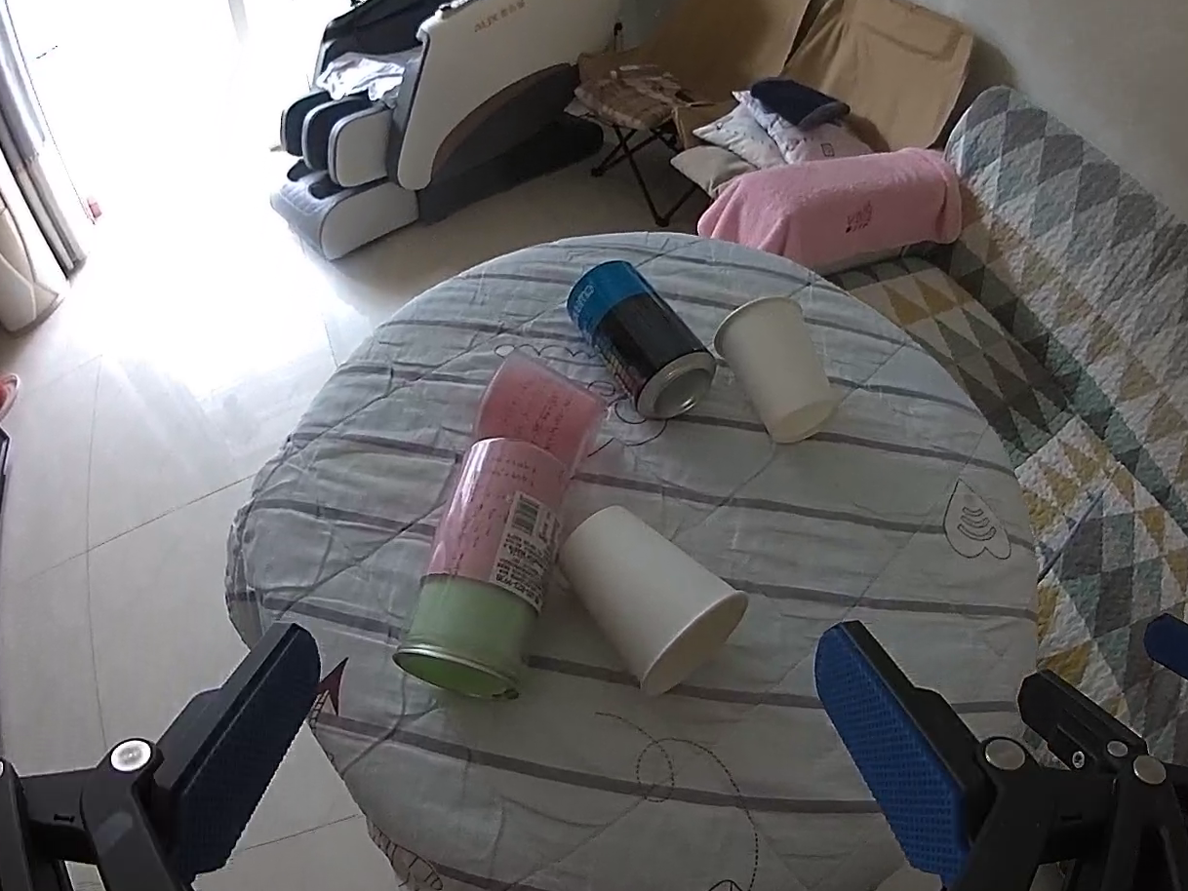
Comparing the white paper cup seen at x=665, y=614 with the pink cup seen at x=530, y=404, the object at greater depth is the pink cup.
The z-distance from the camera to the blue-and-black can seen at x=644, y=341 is 40 centimetres.
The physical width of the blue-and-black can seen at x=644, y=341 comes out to 6 centimetres.
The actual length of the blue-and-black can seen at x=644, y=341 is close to 13 centimetres.
